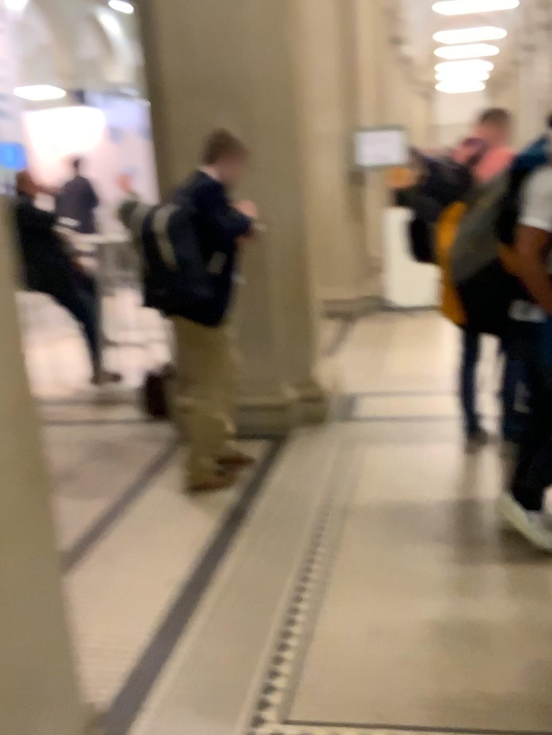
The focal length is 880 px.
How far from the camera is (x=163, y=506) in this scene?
4.16 m

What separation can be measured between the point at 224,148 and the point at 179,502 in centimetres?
167

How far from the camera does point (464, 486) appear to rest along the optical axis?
4.10 meters

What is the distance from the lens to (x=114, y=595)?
326 cm

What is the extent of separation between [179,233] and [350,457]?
1520 mm

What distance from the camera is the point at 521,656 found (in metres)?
2.65

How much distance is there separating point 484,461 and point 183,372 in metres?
1.57

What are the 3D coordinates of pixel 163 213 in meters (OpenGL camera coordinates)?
(-0.49, 0.67, -3.90)

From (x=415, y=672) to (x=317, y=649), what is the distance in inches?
13.3

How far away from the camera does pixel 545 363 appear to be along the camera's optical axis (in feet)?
10.9

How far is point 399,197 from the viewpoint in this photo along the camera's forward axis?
4.30m

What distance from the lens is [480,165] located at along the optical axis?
13.6 feet

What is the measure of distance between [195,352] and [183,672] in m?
1.81

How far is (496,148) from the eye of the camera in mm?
4157

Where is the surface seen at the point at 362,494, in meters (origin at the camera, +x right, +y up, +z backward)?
(0.41, -0.60, -4.12)

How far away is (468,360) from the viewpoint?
4547 mm

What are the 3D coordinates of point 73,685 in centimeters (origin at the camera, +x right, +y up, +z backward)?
(-46, -72, -197)
